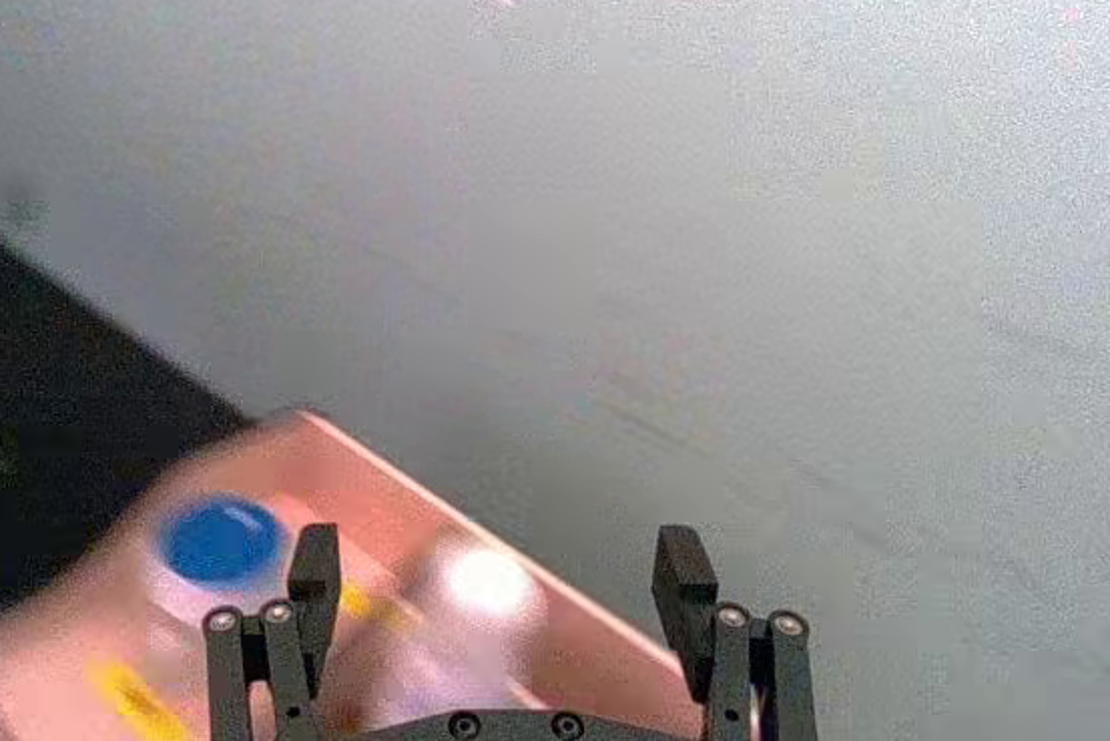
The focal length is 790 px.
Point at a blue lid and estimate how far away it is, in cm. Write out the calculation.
Location: (223, 539)
Endpoints: (159, 534), (279, 546)
Span in pixels = √((279 − 159)² + (546 − 534)²) = 121 px
Physical span ≈ 4.6 cm
Depth = focal length × physical span / span in pixels = 790 × 4.6 / 121 = 30.0 cm
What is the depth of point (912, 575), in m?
0.381
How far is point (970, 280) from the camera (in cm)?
34.2
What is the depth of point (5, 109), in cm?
75.8
